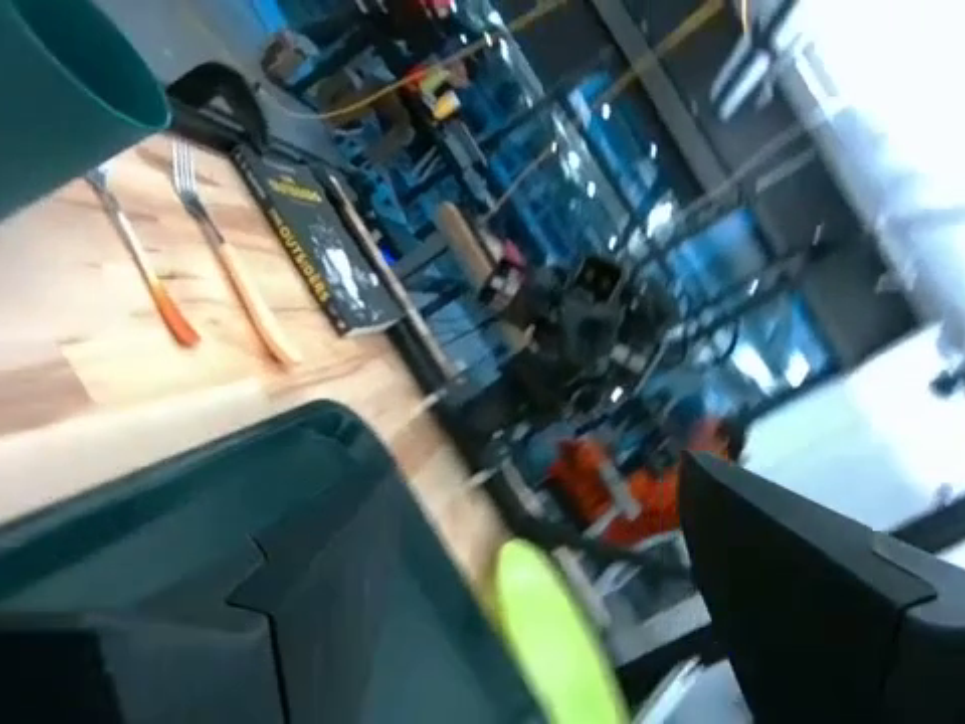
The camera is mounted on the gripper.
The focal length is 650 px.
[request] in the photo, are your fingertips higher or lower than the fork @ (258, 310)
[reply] lower
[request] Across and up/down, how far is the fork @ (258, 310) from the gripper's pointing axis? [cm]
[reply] left 17.7, then down 7.1
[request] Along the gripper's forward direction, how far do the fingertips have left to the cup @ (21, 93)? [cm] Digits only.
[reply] 15.6
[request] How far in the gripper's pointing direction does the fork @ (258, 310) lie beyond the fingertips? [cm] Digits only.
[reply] 38.0
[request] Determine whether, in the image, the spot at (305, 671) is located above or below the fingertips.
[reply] below
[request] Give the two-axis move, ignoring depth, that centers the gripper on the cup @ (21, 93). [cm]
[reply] left 17.6, then up 6.9
